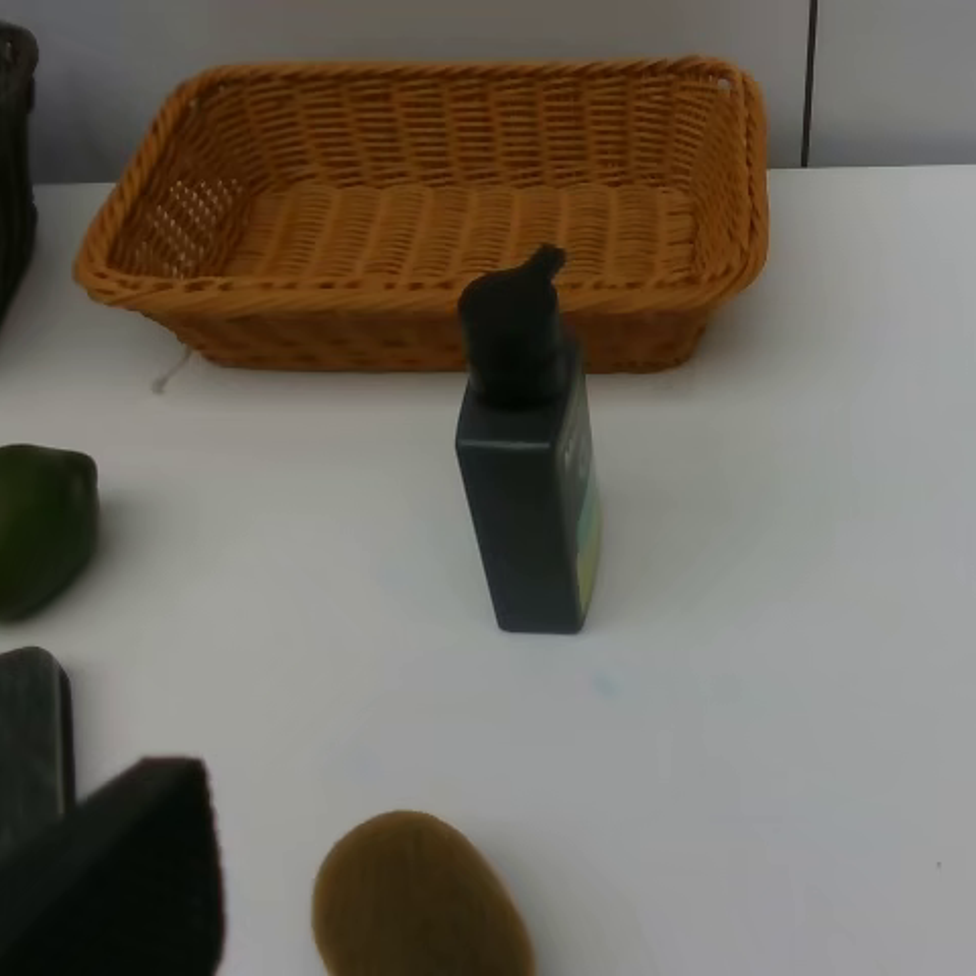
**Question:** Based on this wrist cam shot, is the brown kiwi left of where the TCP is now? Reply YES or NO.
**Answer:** YES

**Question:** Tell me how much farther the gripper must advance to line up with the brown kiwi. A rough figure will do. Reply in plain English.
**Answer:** In the pointing direction, the distance still to close between the jaws and the brown kiwi is 19cm.

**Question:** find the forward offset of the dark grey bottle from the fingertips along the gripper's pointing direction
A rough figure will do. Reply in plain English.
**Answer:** Along the gripper's pointing direction, the dark grey bottle lies ahead of the fingertips by 26cm.

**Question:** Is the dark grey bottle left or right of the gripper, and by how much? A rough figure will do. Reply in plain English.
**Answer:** For the fingers to line up with the dark grey bottle, the hand should shift 4cm to the left.

